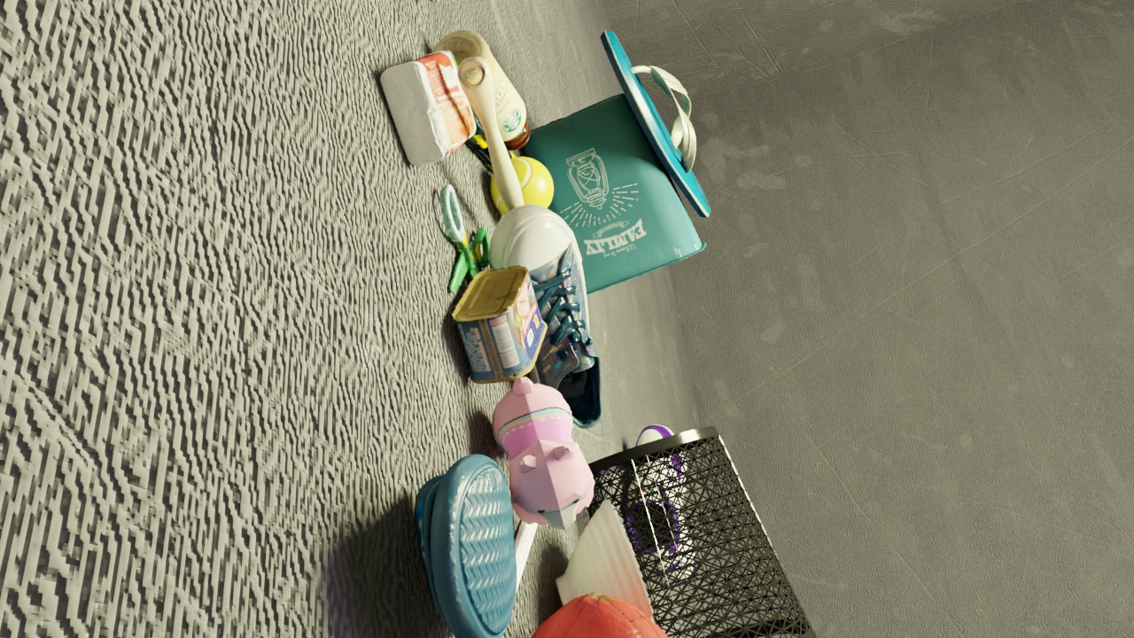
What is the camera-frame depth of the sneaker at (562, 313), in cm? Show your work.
Opposite edges: (510, 210), (599, 419)
True size across the line of sight ~ 21.0 cm
Apparent size = sqrt((599 - 510)**2 + (419 - 210)**2) = 227 px
Focal length ~ 810 px
Depth = focal length * true size / apparent size = 810 * 21.0 / 227 = 74.9 cm
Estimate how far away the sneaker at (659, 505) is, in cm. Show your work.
Opposite edges: (649, 425), (667, 587)
True size across the line of sight ~ 23.3 cm
Apparent size = sqrt((667 - 649)**2 + (587 - 425)**2) = 163 px
Depth = focal length * true size / apparent size = 810 * 23.3 / 163 = 115.8 cm
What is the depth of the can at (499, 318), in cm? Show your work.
Opposite edges: (484, 270), (517, 379)
True size across the line of sight ~ 9.3 cm
Apparent size = sqrt((517 - 484)**2 + (379 - 270)**2) = 114 px
Depth = focal length * true size / apparent size = 810 * 9.3 / 114 = 66.1 cm
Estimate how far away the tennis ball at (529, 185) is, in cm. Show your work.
Opposite edges: (490, 185), (554, 185)
True size across the line of sight ~ 6.6 cm
Apparent size = 554 - 490 = 64 px
Depth = focal length * true size / apparent size = 810 * 6.6 / 64 = 83.5 cm
